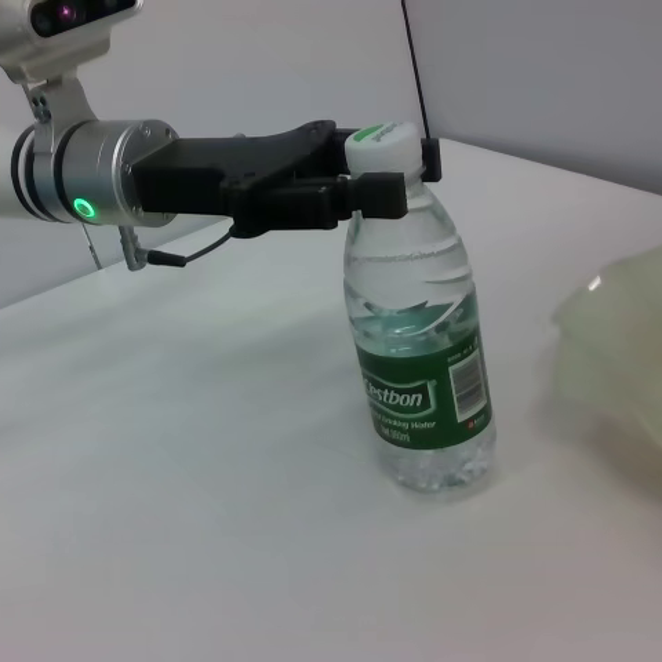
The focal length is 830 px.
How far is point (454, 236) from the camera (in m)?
0.382
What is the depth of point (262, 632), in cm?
38.4
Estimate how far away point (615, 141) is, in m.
0.710
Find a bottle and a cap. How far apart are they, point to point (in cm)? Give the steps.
Bottle: at (410, 293), depth ≈ 37.7 cm
Cap: at (382, 148), depth ≈ 35.4 cm
Difference in the image plane ≈ 6.2 cm
Depth difference = 37.7 - 35.4 = 2.3 cm
Straight-line distance = √(difference in the image plane² + depth difference²) = √(6.2² + 2.3²) = 6.6 cm
